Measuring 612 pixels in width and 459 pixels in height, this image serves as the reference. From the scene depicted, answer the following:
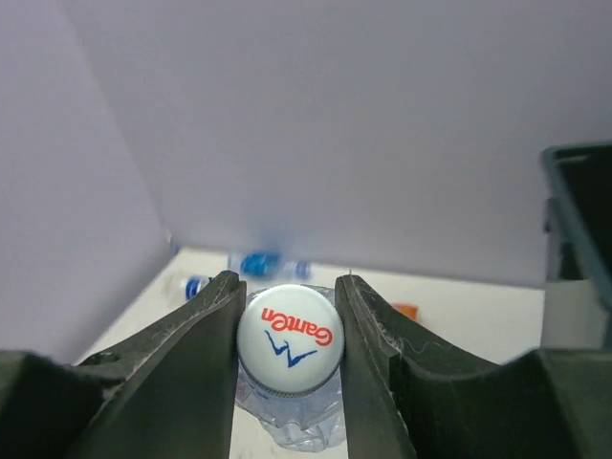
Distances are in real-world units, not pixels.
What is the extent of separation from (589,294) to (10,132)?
85.7cm

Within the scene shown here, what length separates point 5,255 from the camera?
2.330ft

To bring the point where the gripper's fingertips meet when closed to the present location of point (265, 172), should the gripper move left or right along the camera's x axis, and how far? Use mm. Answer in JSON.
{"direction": "left", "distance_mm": 76}

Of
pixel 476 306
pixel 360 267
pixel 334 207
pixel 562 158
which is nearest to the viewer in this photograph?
pixel 562 158

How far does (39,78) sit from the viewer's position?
74.2 centimetres

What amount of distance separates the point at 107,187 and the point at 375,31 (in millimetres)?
644

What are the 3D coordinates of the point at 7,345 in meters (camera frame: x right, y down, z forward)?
(-0.535, 0.208, 0.723)

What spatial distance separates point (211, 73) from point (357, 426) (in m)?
0.751

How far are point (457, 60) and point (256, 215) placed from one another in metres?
0.508

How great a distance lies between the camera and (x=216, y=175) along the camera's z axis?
2.928 feet

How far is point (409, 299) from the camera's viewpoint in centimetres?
78.9

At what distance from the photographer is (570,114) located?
0.579 meters

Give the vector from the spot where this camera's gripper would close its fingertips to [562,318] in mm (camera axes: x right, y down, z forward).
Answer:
(281, 78, 297)

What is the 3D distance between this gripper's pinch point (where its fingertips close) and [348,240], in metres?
0.719

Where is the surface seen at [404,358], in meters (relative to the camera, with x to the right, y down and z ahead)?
(0.017, 0.022, 0.073)

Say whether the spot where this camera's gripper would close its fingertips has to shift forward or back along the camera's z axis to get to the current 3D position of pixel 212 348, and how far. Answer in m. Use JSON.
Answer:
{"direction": "back", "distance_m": 0.053}

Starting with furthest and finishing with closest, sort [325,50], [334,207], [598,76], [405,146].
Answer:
1. [334,207]
2. [405,146]
3. [325,50]
4. [598,76]

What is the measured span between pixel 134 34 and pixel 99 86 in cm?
16.6

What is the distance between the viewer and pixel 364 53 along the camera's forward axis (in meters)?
0.630

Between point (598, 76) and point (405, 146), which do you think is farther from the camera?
point (405, 146)

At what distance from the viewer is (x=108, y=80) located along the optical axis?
845 millimetres

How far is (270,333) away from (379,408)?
0.049 m

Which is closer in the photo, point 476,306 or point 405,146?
point 405,146

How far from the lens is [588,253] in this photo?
335 mm

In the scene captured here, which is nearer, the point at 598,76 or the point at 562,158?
the point at 562,158

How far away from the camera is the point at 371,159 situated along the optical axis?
73.3cm

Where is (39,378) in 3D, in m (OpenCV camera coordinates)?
(-0.024, 0.013, 0.037)
